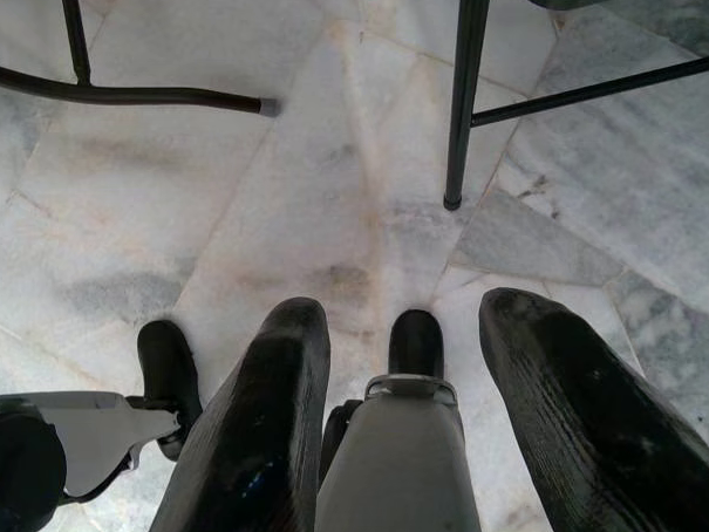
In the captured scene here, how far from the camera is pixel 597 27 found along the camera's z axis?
0.65m

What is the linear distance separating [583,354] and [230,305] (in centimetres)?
64.6

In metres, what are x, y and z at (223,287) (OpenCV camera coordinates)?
(-0.186, 0.032, 0.680)

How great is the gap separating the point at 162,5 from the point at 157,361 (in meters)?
0.53

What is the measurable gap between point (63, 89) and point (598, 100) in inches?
26.74

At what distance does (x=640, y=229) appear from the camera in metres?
0.63

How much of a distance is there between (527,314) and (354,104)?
64.2 centimetres

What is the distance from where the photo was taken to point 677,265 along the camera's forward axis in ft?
2.04

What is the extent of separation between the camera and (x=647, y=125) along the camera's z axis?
24.97 inches

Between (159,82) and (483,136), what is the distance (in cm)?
48.5

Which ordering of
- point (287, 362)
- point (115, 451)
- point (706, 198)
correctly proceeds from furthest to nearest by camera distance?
point (706, 198) > point (115, 451) > point (287, 362)

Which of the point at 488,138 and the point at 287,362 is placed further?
the point at 488,138

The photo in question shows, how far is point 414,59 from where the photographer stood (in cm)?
67.2

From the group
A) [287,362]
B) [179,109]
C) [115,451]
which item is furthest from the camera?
[179,109]

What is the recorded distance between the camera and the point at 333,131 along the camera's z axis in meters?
0.68

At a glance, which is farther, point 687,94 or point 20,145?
point 20,145

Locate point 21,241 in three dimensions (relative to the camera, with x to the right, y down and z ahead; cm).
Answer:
(-50.3, -3.6, 72.3)

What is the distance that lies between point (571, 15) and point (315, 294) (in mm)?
528

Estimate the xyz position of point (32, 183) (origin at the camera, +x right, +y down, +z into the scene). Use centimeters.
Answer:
(-49.1, -12.6, 72.8)

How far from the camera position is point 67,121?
72.8cm

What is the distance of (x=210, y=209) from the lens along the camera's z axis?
0.69 m

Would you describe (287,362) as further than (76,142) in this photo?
No

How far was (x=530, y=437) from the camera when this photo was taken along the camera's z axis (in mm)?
78
